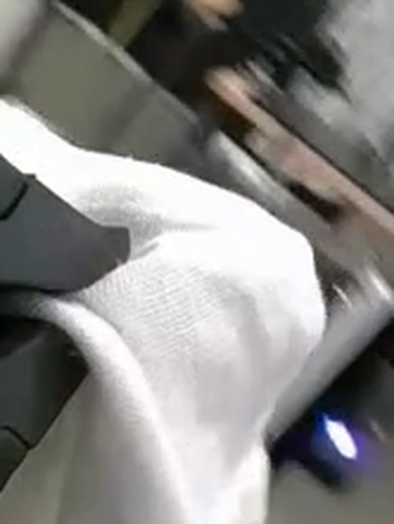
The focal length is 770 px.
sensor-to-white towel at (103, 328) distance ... 0.10 meters.
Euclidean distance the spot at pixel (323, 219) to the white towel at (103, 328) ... 2.92 meters.
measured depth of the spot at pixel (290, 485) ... 2.76 meters.
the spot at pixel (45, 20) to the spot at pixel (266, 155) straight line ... 1.17 meters.
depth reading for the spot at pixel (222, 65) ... 3.16 meters.
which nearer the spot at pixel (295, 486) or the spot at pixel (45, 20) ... The spot at pixel (295, 486).
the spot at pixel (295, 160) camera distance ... 2.87 meters.
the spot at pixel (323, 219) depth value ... 2.96 meters.
